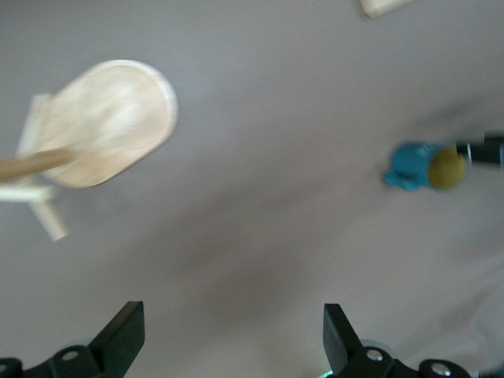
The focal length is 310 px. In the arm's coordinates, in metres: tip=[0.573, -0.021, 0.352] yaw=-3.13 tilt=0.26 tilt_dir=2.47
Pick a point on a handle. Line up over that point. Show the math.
Handle: pixel (14, 168)
Going straight down, the gripper lands at: (204, 179)
Gap right in the picture ~ -0.190 m
Gap up in the picture ~ 0.055 m
Picture right, in the arm's axes = (cos(yaw), sin(yaw)) = (cos(-3.13), sin(-3.13)) = (-1.000, -0.012)
Picture up, in the arm's axes = (-sin(yaw), cos(yaw)) = (0.012, -1.000)
Move = gap right * picture right + gap up * picture up = -0.190 * (-1.000, -0.012) + 0.055 * (0.012, -1.000) = (0.191, -0.053) m
Target = tip + move = (0.573, -0.021) + (0.191, -0.053) = (0.764, -0.074) m
Distance to move = sqrt(0.191**2 + (-0.053)**2) = 0.198 m
Lined up already (within 0.02 m)? 0.198 >= 0.02, so no
